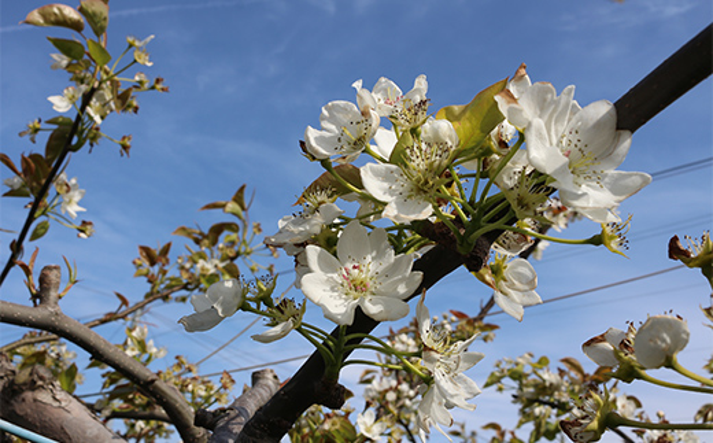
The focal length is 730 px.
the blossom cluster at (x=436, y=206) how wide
About 14.2 cm.
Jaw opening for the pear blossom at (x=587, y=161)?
About 3.6 cm.
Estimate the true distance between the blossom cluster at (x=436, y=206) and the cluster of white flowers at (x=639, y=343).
About 6.7 cm.
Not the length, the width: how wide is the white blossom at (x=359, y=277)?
About 3.5 cm.
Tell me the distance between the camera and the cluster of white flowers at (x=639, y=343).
About 19.9 cm.
